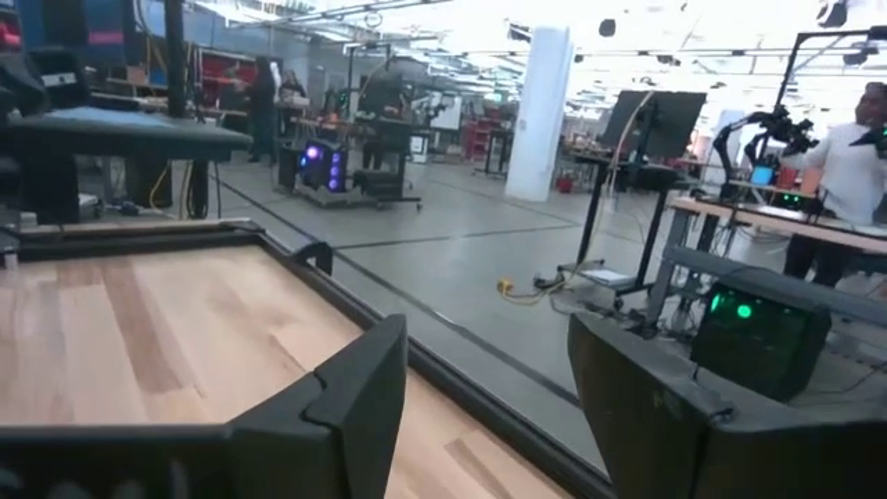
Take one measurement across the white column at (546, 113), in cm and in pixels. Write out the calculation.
Actual size ≈ 54.3 cm
Endpoints: (518, 108), (563, 116)
Apparent size = √((563 - 518)² + (116 - 108)²) = 46 px
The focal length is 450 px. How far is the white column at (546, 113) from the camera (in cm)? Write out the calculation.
Distance from the camera = focal length · actual size / apparent size = 450 · 54.3 / 46 = 531.2 cm
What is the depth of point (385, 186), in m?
5.32
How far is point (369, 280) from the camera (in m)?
3.24
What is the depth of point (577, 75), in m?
5.31
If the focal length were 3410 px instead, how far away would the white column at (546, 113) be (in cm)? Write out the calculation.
Distance from the camera = focal length · actual size / apparent size = 3410 · 54.3 / 46 = 4025.3 cm
